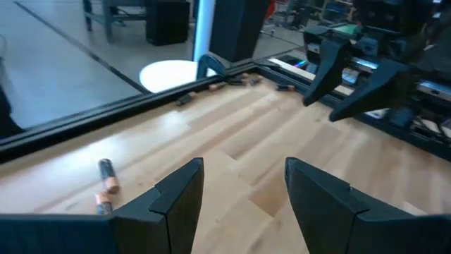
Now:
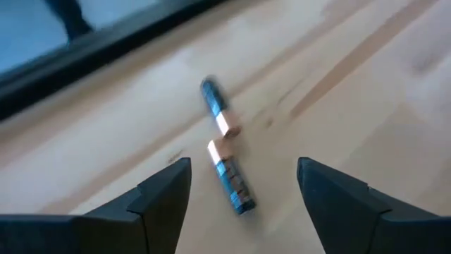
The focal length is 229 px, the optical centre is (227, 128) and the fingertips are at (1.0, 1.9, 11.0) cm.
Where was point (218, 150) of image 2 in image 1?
[101, 197]
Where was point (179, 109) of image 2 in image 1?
[81, 178]
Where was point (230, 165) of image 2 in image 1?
[108, 206]
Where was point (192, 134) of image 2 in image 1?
[87, 192]
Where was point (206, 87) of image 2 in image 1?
[100, 165]
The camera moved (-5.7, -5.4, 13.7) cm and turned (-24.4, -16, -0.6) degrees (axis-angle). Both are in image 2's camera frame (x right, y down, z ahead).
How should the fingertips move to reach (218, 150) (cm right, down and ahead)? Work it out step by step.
In image 1: (101, 197)
Lens distortion: small
Without the rotation = (101, 197) rotated by (24.4, 16, 0.6) degrees = (178, 94)
Parallax in y = 94 - 150 = -56 px
Pixels from centre = 94 - 128 = -34 px
Depth = (focal length * move down - pixels from centre * move ahead) / parallax = (229 * (-5.4) - (-34) * 13.7) / (-56) = (-1236.6 - (-465.8)) / (-56) = -770.8 / (-56) = 13.8 cm
Right of the camera = (x - centre x) * depth / focal length = (218 - 227) * 13.8 / 229 = -0.5 cm
Down from the camera = (y - centre y) * depth / focal length = (150 - 128) * 13.8 / 229 = 1.3 cm
From the fingertips = (right, down, depth) - fingertips = (-0.5, 1.3, 13.8) - (1.0, 1.9, 11.0) = (-1.5, -0.6, 2.8) cm
Between the fingers? no
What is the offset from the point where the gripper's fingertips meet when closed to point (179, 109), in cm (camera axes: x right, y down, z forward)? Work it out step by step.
In image 1: (81, 178)
Lens distortion: small
Without the rotation = (81, 178) rotated by (24.4, 16, 0.6) degrees = (160, 77)
Parallax in y = 77 - 109 = -32 px
Pixels from centre = 77 - 128 = -51 px
Depth = (focal length * move down - pixels from centre * move ahead) / parallax = (229 * (-5.4) - (-51) * 13.7) / (-32) = (-1236.6 - (-698.7)) / (-32) = -537.9 / (-32) = 16.8 cm
Right of the camera = (x - centre x) * depth / focal length = (179 - 227) * 16.8 / 229 = -3.5 cm
Down from the camera = (y - centre y) * depth / focal length = (109 - 128) * 16.8 / 229 = -1.4 cm
From the fingertips = (right, down, depth) - fingertips = (-3.5, -1.4, 16.8) - (1.0, 1.9, 11.0) = (-4.5, -3.3, 5.8) cm
Between the fingers? no
